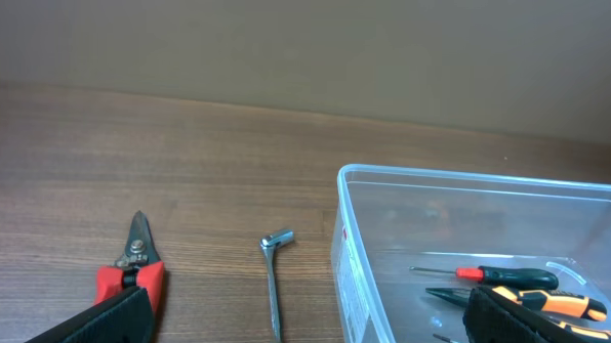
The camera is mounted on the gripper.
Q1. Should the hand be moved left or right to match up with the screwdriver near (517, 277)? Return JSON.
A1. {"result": "right"}

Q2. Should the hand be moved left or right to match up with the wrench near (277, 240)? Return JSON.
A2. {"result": "left"}

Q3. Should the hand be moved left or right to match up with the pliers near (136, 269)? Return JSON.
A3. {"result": "left"}

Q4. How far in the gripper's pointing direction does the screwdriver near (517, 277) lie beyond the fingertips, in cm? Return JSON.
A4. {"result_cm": 17.8}

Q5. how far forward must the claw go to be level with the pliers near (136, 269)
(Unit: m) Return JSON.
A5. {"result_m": 0.144}

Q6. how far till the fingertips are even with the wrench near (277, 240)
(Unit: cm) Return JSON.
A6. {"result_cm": 19.8}

